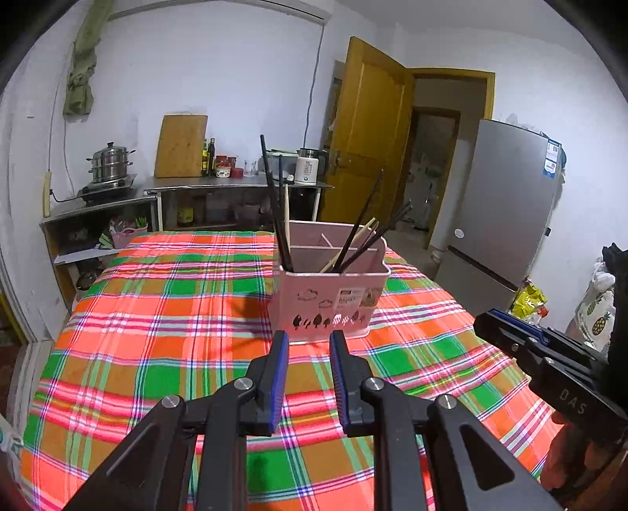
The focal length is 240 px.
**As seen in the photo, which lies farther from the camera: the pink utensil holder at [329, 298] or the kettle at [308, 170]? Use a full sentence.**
In terms of distance to the camera, between the pink utensil holder at [329, 298] and the kettle at [308, 170] the larger belongs to the kettle.

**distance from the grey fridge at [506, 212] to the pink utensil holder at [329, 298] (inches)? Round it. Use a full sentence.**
In the real scene, the grey fridge at [506, 212] and the pink utensil holder at [329, 298] are separated by 45 in, point to point.

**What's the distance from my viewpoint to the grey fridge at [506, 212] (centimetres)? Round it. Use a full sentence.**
The z-distance from the camera to the grey fridge at [506, 212] is 86 cm.

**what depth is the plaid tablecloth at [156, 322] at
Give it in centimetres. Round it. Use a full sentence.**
Along the camera's viewing axis, the plaid tablecloth at [156, 322] is 29 cm out.

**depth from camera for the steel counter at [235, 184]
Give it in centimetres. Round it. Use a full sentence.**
The z-distance from the camera to the steel counter at [235, 184] is 124 cm.

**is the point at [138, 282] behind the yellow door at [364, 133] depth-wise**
No

